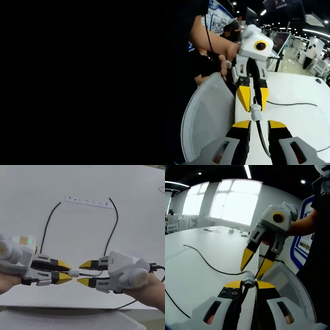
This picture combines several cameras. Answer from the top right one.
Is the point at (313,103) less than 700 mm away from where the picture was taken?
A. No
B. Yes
B. Yes
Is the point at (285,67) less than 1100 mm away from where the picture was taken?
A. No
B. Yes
A. No
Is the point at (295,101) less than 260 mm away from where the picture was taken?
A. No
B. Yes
A. No
